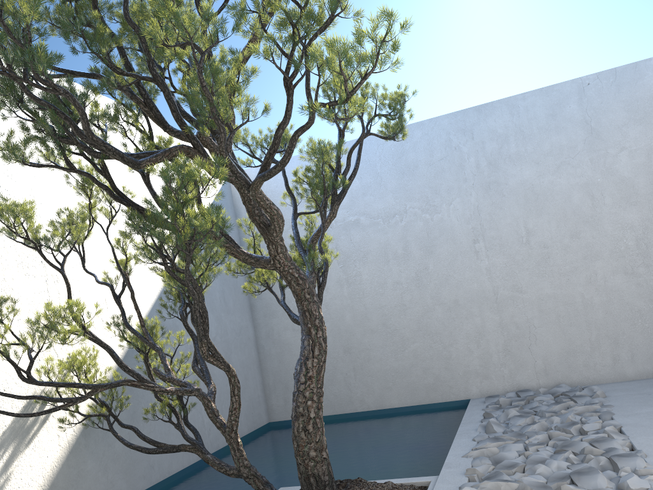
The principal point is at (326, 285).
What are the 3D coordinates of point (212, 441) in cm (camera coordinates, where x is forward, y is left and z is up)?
(497, 101, -137)

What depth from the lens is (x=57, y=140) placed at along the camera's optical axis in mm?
2381

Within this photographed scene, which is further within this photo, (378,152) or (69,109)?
(378,152)

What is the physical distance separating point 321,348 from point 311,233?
3.40 feet

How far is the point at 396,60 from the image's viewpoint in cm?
172

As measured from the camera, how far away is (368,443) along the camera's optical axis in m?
4.51

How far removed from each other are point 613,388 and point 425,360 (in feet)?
5.43

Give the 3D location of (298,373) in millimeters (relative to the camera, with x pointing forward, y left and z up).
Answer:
(2772, 136, -430)

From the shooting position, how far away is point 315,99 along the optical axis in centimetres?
186

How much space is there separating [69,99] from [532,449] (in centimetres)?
302

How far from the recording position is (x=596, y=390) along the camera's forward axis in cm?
465

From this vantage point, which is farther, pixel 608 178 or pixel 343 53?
pixel 608 178

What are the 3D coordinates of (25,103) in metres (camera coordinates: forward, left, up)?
(2.47, 1.32, 0.80)

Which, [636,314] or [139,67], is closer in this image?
[139,67]

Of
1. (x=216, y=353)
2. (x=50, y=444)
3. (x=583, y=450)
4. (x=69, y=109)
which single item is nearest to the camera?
(x=69, y=109)

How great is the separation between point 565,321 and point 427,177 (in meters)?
1.87

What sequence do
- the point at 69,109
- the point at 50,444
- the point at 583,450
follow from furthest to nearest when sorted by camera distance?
the point at 50,444 > the point at 583,450 > the point at 69,109

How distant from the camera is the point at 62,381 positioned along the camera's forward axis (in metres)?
3.28

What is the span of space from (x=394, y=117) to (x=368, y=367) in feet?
9.73

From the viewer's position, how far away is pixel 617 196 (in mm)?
5007

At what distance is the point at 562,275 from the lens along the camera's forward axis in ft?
16.9

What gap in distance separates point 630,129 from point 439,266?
6.70ft

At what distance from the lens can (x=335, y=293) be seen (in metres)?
5.85
